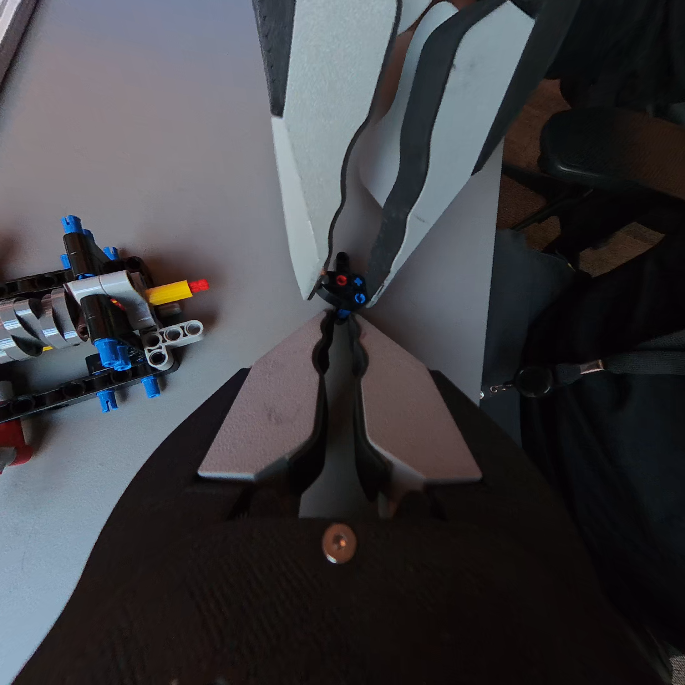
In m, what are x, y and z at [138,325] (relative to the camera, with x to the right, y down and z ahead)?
(-0.080, -0.007, 0.113)

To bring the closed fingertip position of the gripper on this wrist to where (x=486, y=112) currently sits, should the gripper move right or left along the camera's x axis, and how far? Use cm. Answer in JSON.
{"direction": "right", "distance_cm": 4.7}

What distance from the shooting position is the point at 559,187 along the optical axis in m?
1.005

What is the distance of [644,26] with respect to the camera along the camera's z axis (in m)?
0.211

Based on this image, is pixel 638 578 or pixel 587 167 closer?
pixel 638 578

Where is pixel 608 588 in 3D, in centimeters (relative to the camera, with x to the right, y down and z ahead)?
(22.1, 20.4, 23.8)

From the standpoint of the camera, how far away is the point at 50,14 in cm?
15.9

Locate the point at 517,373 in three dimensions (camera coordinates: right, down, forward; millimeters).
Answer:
(157, 28, 258)

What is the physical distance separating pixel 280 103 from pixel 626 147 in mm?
372

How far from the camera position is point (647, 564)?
0.201 metres

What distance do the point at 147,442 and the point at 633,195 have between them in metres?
0.444

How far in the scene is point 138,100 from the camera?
0.159 meters

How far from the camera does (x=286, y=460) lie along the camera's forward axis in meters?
0.067

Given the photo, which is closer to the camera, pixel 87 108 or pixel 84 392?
pixel 84 392

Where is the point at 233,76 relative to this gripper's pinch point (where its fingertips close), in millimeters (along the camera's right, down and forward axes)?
(-67, -148, 24)

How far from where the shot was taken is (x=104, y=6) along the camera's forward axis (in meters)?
0.168

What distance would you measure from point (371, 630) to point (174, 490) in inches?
1.80

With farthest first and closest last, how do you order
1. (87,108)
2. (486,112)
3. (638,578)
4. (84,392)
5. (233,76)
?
(638,578) > (233,76) > (87,108) > (84,392) > (486,112)

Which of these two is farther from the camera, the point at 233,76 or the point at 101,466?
the point at 233,76

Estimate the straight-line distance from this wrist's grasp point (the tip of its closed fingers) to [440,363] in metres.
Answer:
0.063

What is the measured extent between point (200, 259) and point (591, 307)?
0.311 meters

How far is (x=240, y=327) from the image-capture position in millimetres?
143

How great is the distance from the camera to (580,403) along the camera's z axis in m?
0.228

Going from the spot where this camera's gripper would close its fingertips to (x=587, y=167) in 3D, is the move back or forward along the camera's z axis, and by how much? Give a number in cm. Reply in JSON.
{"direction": "forward", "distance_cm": 11.4}

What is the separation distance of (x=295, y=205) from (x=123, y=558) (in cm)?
9.9

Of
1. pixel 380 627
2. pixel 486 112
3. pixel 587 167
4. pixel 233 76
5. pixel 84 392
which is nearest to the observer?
pixel 380 627

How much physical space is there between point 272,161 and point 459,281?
133 millimetres
